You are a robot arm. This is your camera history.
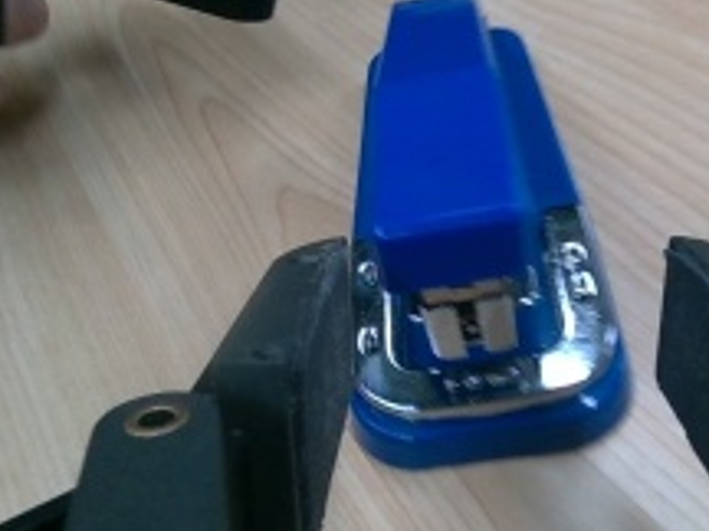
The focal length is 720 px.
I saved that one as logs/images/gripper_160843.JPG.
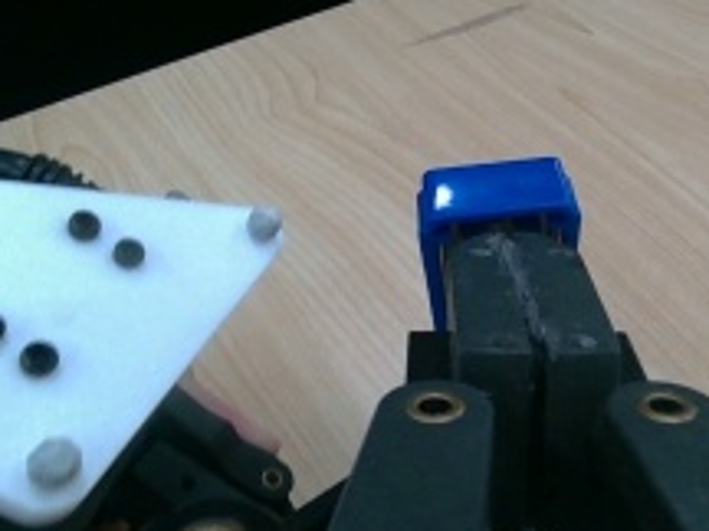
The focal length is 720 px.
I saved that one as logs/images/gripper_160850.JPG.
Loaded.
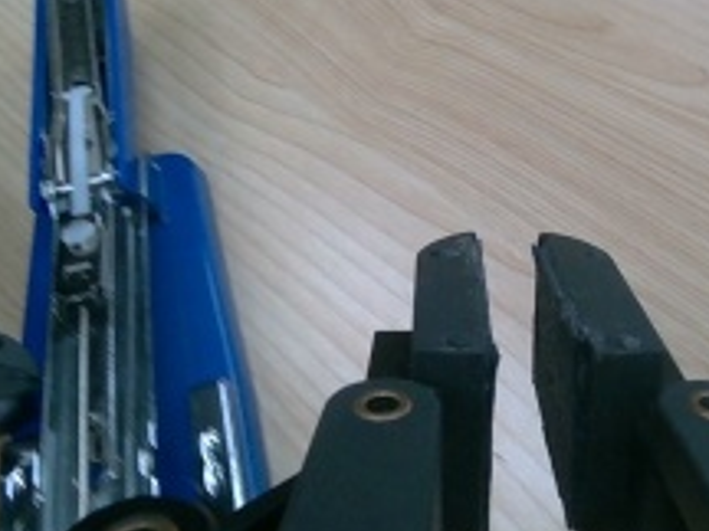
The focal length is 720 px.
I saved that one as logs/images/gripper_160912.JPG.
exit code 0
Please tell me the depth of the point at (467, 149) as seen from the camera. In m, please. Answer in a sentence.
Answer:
The z-distance from the camera to the point at (467, 149) is 0.221 m.
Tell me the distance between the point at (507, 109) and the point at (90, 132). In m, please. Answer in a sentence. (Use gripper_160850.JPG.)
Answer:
As the crow flies, the point at (507, 109) to the point at (90, 132) is 0.214 m.
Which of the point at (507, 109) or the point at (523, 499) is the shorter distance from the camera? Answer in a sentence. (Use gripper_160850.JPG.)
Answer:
Checking the point at (507, 109) against the point at (523, 499), the one with less depth is the point at (523, 499).
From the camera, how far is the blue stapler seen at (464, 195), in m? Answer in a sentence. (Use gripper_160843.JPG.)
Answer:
The blue stapler seen at (464, 195) is at a depth of 0.105 m.
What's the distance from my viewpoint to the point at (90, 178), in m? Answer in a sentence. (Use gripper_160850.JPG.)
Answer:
The depth of the point at (90, 178) is 0.358 m.
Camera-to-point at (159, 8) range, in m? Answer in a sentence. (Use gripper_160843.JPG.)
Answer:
Measured from the camera, the point at (159, 8) is 0.300 m away.
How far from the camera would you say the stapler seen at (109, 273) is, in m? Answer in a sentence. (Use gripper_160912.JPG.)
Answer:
The distance from the camera to the stapler seen at (109, 273) is 0.178 m.
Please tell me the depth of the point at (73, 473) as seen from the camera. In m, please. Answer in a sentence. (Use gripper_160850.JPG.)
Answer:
The camera sees the point at (73, 473) at a depth of 0.081 m.
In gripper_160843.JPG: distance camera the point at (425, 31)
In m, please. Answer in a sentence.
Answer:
The distance between the camera and the point at (425, 31) comes out to 0.164 m.
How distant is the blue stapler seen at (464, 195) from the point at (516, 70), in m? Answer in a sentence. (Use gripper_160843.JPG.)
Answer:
The distance from the point at (516, 70) to the blue stapler seen at (464, 195) is 0.110 m.
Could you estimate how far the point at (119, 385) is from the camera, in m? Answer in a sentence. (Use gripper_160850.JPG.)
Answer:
The distance between the lens and the point at (119, 385) is 0.092 m.
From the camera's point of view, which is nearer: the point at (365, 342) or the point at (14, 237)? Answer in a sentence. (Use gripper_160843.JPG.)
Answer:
Out of the point at (365, 342) and the point at (14, 237), closest to the camera is the point at (365, 342).
